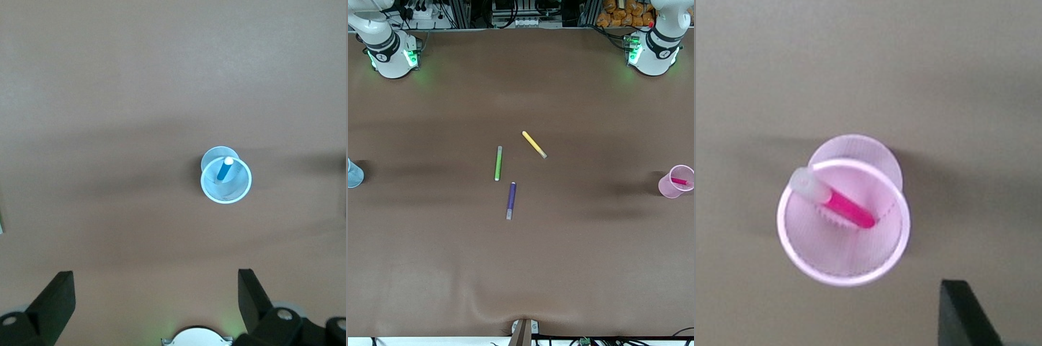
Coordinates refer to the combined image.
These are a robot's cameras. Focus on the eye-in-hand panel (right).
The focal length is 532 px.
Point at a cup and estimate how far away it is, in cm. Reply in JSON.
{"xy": [844, 248], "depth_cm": 41.6}
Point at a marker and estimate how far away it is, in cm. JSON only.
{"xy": [841, 204], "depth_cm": 39.6}
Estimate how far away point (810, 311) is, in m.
0.479
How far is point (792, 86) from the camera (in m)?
0.449
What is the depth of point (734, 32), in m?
0.449
